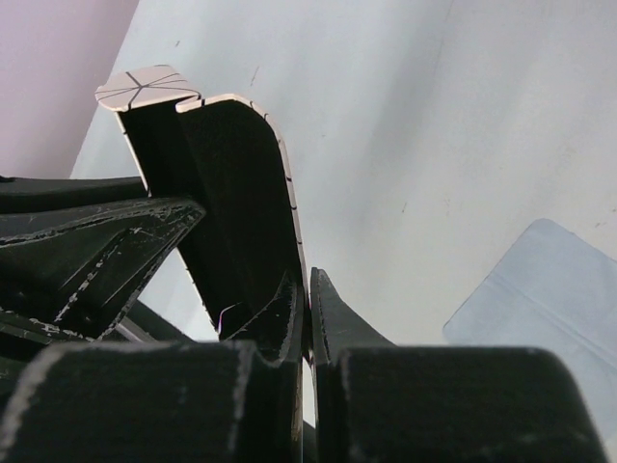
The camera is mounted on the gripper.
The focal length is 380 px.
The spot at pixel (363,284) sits 37.1 centimeters from the camera.
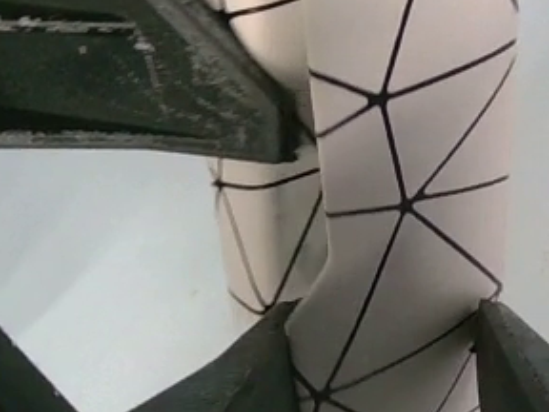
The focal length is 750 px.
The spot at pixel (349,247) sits 13.1 centimeters from the camera.
